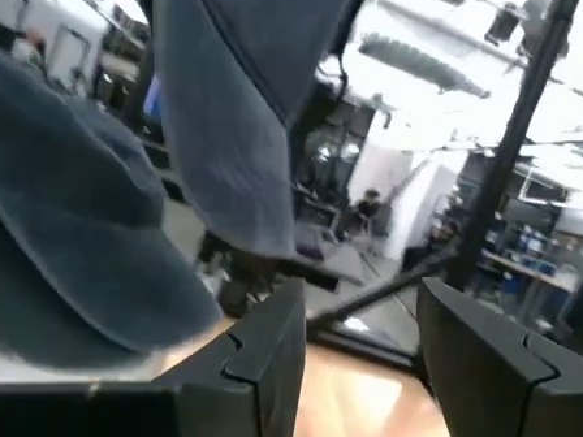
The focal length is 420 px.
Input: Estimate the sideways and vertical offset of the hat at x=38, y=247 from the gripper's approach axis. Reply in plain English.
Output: It's 0.146 m to the left and 0.026 m down.
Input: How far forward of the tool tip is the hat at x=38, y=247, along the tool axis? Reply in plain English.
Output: The hat at x=38, y=247: 0.087 m.
